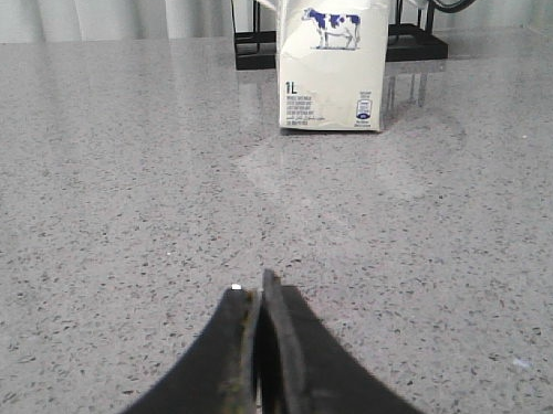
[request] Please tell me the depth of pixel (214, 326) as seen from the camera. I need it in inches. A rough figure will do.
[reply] 4 in
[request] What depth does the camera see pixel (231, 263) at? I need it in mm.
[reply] 256 mm
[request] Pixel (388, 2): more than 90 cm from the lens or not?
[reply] no
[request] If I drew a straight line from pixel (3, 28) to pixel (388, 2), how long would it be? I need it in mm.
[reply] 575 mm
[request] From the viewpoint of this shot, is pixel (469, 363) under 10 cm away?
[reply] no
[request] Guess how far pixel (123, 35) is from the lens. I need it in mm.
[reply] 728 mm
